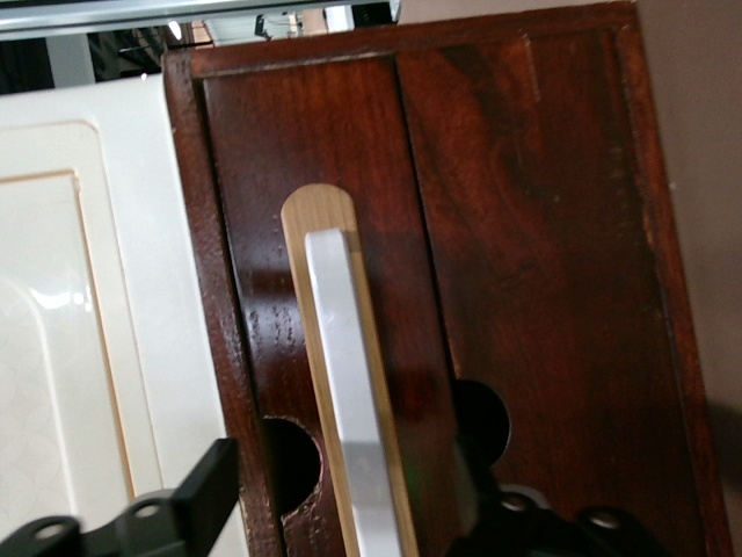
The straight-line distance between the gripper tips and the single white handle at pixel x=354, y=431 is 0.5 inches.
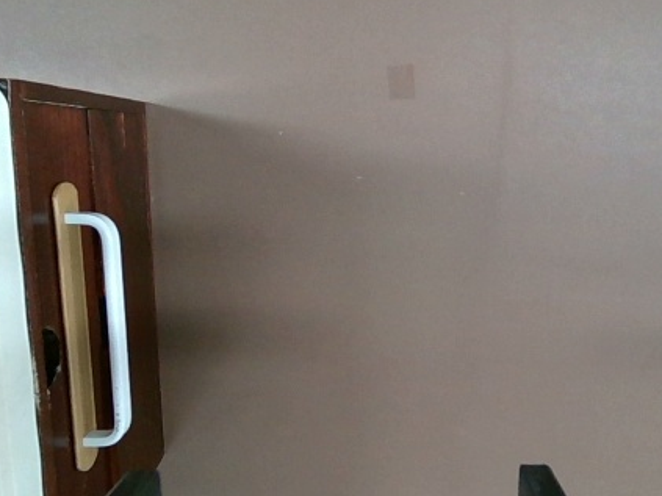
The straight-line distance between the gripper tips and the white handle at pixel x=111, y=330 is 12.2 inches.
